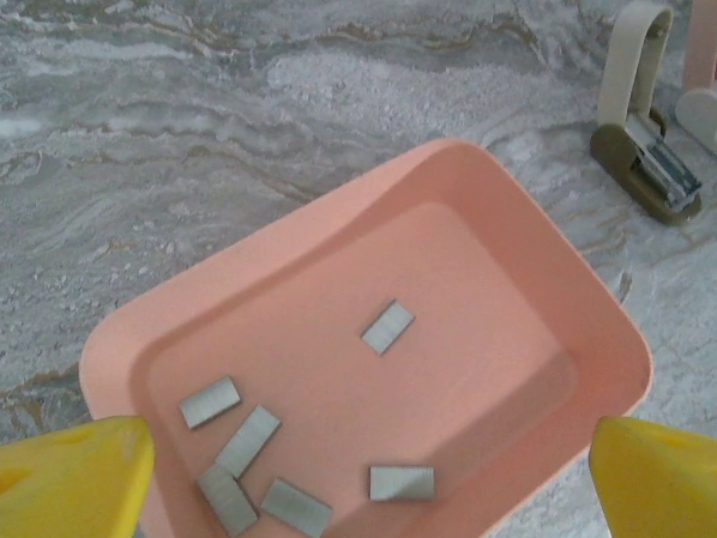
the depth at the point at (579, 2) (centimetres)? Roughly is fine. Roughly 30 centimetres.
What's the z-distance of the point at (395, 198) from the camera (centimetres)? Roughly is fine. Roughly 22 centimetres.
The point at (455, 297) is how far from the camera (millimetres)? Roughly 222 millimetres.
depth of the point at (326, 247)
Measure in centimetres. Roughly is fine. Roughly 22 centimetres.
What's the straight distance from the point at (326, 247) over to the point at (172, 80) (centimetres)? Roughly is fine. Roughly 13 centimetres.
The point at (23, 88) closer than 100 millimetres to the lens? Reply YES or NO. NO.
